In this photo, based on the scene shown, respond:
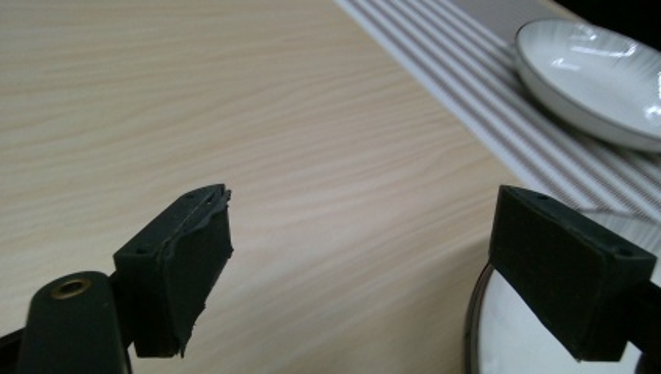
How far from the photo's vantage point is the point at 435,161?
0.236 meters

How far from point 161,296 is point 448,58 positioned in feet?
1.100

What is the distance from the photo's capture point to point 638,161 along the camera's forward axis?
0.904 ft

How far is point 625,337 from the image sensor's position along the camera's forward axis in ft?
0.213

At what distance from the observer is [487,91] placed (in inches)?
11.93

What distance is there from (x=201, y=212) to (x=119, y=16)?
0.965 feet

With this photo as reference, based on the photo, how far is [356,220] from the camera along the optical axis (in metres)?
0.196

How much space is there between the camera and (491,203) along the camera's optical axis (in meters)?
0.221

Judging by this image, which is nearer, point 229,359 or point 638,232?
point 229,359

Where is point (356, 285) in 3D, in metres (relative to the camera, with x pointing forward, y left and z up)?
(0.172, -0.014, -0.051)

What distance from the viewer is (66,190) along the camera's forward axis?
0.177 m

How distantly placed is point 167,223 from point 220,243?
0.64 inches

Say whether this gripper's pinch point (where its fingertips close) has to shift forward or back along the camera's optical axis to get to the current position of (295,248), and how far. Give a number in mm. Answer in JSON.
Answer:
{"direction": "forward", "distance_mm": 67}

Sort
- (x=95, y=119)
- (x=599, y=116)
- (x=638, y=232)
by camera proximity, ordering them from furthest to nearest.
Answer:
(x=599, y=116), (x=95, y=119), (x=638, y=232)

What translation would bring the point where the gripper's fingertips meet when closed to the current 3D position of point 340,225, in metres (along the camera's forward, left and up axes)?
(0.080, 0.004, -0.016)

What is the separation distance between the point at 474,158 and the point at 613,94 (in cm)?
20.7

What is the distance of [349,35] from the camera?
1.072 feet

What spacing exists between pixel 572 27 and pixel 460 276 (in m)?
0.330

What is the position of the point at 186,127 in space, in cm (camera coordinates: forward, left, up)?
(21.9, 9.3, 3.9)

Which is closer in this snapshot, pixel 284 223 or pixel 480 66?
pixel 284 223

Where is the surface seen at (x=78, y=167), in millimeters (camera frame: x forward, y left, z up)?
(187, 140, 10)

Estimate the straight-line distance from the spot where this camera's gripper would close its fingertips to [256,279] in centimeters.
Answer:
8.1

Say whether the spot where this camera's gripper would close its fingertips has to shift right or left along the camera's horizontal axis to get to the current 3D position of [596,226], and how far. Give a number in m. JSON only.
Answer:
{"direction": "right", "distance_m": 0.046}

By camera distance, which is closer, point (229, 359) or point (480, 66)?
point (229, 359)

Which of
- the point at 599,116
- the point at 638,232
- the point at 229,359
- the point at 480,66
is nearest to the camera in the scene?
the point at 229,359

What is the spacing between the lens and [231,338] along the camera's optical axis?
14.8cm

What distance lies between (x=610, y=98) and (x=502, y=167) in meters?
0.182
